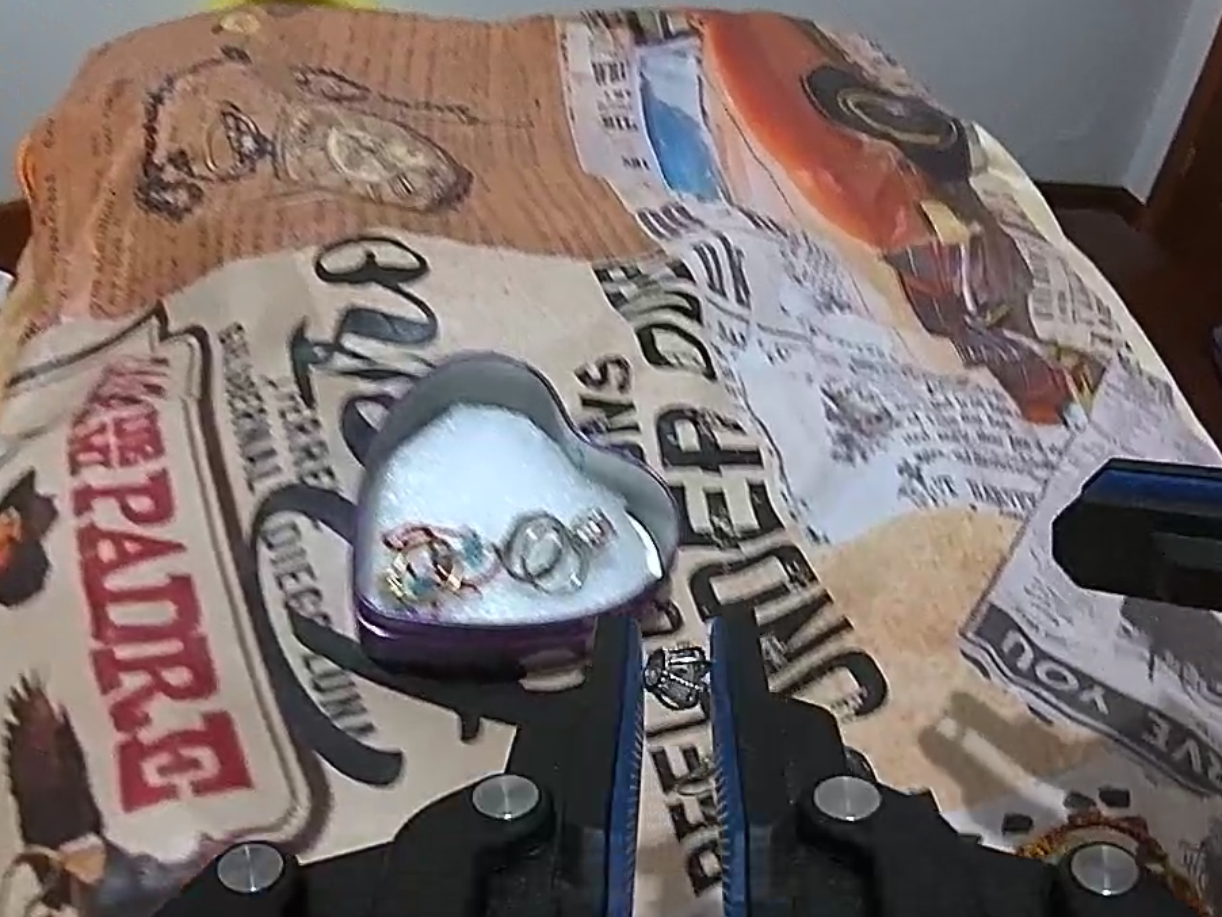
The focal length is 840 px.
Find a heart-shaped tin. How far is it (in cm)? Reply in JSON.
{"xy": [477, 633], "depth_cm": 22.0}
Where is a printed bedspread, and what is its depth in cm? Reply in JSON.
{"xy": [247, 585], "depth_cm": 23.3}
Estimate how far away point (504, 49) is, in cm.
64.5
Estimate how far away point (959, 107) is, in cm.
170.4
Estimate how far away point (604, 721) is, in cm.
9.4
